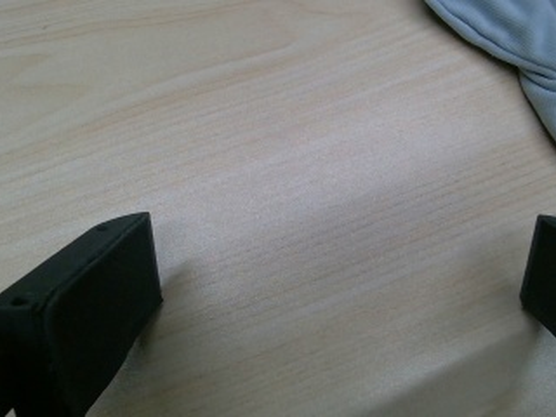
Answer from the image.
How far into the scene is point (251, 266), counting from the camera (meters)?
0.101 m.

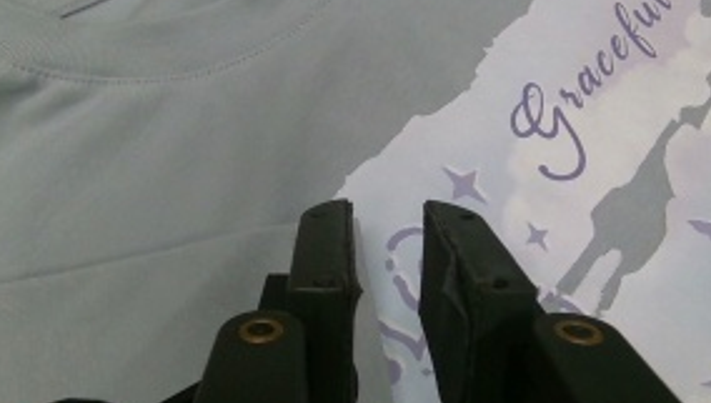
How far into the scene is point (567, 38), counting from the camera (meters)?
0.182 m.

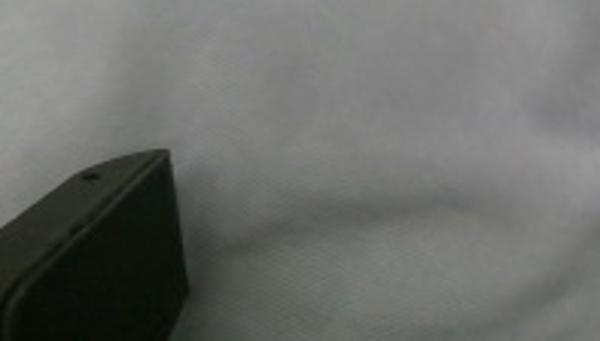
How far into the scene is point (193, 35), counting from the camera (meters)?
0.121 m.

